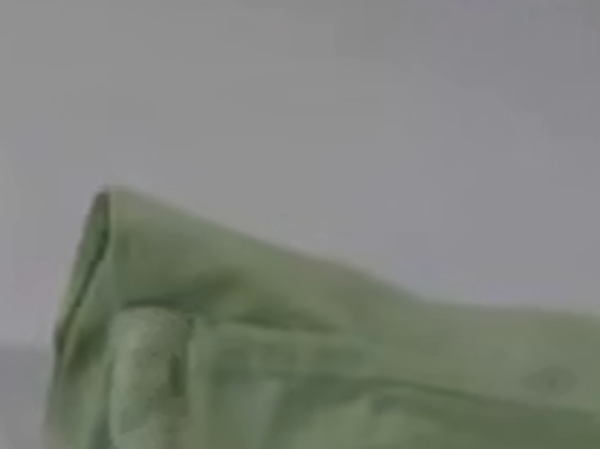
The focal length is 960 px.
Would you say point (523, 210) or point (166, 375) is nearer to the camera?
point (166, 375)

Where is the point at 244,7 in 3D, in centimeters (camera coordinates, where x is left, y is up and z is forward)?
(3.1, 11.2, 50.8)

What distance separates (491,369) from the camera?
276mm

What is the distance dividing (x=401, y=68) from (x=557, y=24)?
121mm

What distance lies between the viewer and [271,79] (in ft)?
1.447

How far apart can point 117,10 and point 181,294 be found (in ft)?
0.835

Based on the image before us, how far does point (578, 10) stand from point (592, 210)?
0.223m

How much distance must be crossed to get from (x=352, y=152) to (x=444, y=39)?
0.462 ft

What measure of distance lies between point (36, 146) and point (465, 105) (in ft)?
0.645

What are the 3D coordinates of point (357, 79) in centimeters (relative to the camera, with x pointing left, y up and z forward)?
(-2.4, 6.5, 45.5)

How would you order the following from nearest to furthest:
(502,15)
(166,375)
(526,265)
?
(166,375) → (526,265) → (502,15)

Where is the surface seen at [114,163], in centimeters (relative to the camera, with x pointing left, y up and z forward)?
(7.0, 2.3, 35.8)

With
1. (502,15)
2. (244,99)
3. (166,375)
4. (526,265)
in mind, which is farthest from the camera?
(502,15)

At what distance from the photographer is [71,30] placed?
1.483 ft

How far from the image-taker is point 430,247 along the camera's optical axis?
34.9 centimetres

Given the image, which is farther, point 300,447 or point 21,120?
point 21,120

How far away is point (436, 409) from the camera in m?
0.273

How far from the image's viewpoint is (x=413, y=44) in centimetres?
50.1

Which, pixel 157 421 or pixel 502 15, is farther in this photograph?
pixel 502 15

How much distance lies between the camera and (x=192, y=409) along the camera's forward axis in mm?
246

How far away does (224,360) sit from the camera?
25.1 centimetres

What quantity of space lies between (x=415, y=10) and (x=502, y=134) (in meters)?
0.132

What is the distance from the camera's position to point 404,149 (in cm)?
40.9
